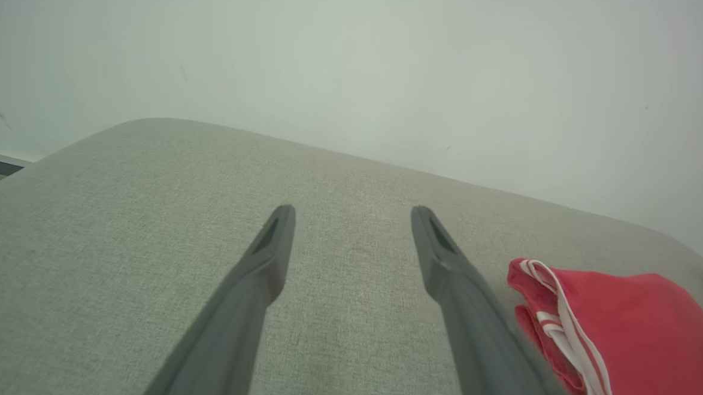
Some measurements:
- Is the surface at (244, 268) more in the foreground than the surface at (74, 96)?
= yes
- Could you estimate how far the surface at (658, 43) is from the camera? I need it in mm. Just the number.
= 551
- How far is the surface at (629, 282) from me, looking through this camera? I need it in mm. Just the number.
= 234
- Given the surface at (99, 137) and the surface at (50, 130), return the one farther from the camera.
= surface at (50, 130)
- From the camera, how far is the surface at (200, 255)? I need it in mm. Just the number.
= 223
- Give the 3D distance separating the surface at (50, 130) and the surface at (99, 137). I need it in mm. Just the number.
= 448
